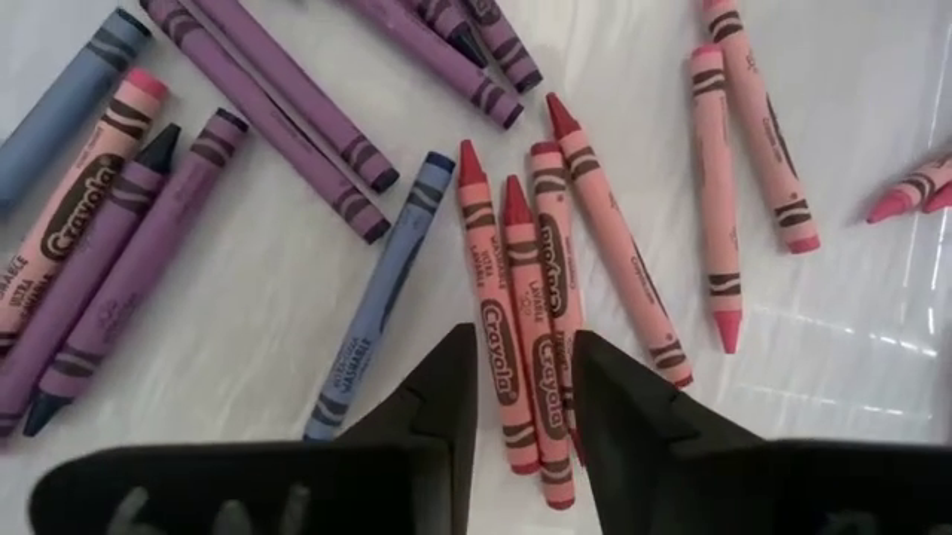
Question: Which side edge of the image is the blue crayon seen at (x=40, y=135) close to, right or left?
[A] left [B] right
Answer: A

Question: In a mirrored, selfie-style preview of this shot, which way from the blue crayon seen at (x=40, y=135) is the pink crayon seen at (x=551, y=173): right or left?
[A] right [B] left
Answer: B

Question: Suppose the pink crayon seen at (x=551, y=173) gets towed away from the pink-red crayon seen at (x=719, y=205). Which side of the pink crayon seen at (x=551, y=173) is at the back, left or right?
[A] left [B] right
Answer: B

